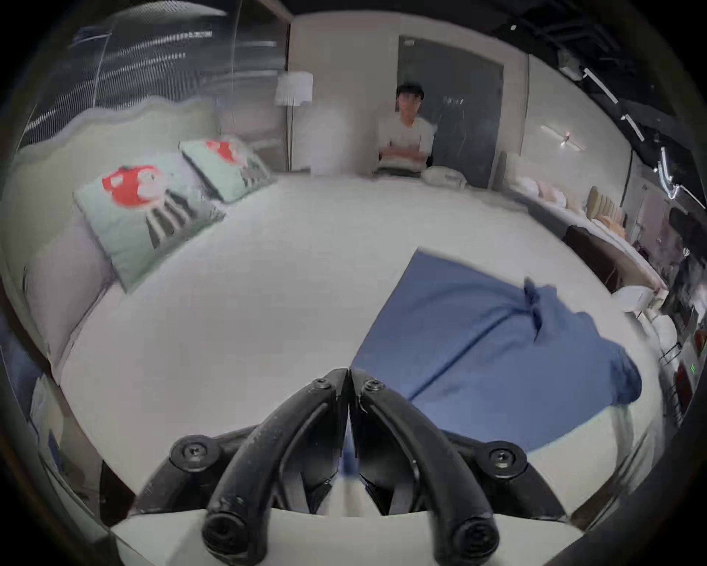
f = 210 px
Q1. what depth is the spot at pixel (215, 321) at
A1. 259 millimeters

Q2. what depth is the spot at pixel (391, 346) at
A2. 241 millimeters

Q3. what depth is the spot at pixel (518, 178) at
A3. 1971 millimeters

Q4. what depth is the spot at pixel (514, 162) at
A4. 1934 millimeters

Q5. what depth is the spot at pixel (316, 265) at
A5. 369 millimeters

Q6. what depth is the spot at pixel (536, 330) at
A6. 246 millimeters

